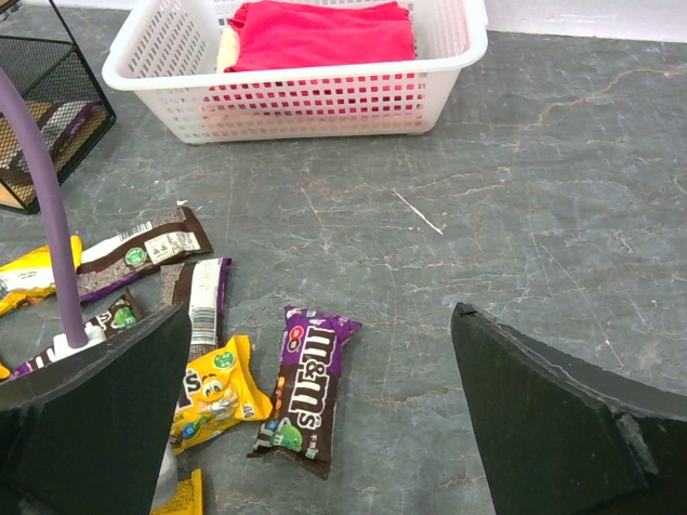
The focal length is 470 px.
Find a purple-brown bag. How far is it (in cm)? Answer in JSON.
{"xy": [306, 391], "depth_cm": 30.8}
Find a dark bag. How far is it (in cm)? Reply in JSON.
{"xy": [57, 123], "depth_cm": 50.6}
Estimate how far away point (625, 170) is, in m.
0.426
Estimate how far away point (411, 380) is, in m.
0.335
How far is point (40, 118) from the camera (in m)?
0.509
